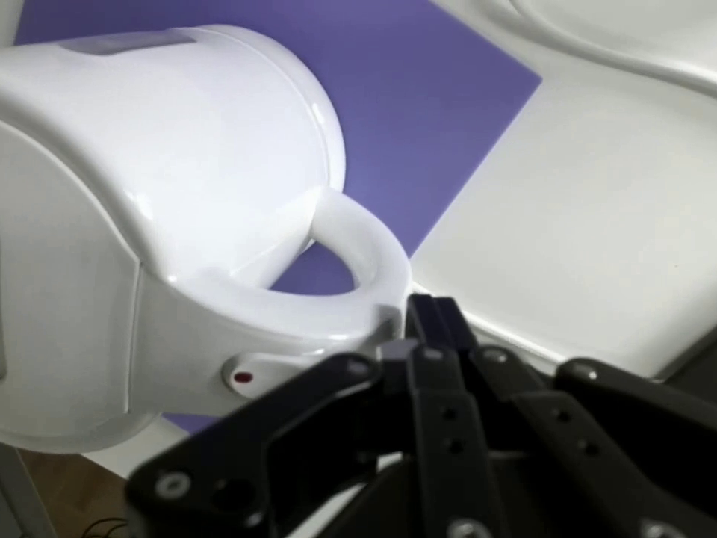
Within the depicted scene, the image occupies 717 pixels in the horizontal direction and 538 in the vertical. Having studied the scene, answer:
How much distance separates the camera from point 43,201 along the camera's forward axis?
0.436ft

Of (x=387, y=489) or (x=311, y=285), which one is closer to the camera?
(x=387, y=489)

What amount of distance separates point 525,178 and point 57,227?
0.731 ft

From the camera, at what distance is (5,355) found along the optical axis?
0.16 meters

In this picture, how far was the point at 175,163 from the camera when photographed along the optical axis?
0.15 m

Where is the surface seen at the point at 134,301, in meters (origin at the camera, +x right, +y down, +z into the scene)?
(-0.059, 0.009, 0.142)

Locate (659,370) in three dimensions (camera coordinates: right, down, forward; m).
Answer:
(0.167, 0.057, 0.312)

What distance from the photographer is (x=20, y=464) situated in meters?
1.63

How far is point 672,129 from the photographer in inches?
10.36

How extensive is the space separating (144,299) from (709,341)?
0.950 ft

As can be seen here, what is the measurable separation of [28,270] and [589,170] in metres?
0.25

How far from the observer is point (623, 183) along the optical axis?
27.7 cm

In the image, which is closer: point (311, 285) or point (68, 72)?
point (68, 72)

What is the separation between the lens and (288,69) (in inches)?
10.27

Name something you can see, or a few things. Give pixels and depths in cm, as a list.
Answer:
- kettle (205, 150): 16.5 cm
- small tab-shaped button (264, 373): 14.7 cm

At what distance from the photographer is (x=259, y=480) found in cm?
8.8

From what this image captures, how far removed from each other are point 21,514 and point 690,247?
1.94 m

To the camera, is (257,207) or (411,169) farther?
(411,169)
